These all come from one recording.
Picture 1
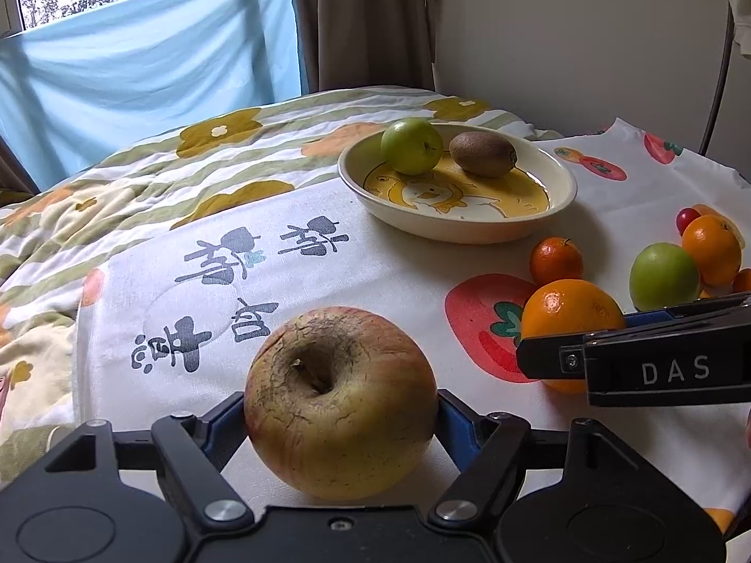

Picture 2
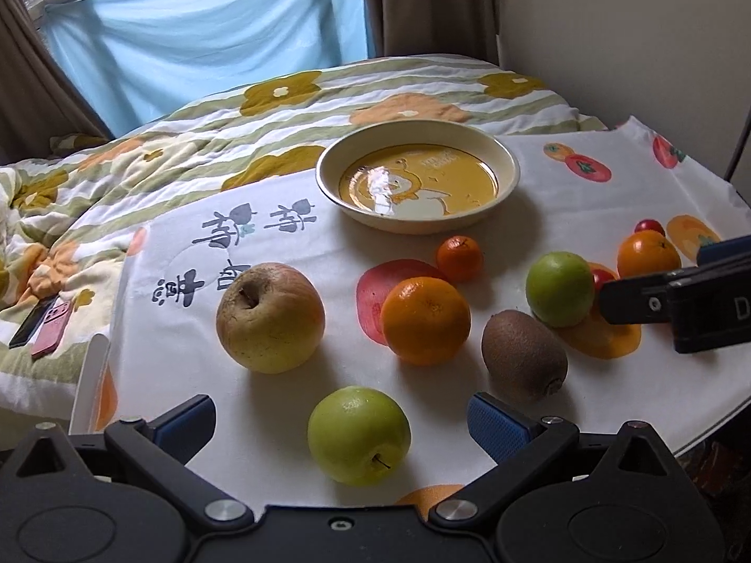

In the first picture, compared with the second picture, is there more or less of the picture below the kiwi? more
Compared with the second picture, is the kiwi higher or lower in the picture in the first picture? higher
